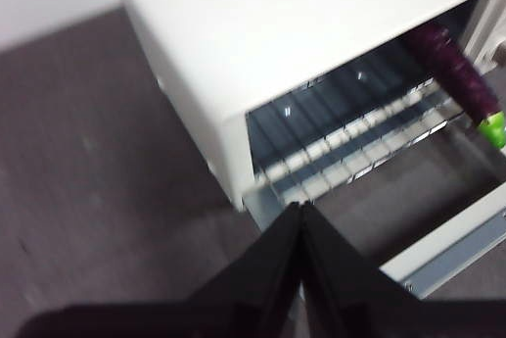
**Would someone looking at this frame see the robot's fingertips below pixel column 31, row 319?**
No

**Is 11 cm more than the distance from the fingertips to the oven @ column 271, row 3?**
No

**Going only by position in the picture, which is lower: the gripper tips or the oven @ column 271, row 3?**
The gripper tips

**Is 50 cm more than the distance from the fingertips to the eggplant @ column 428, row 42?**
Yes

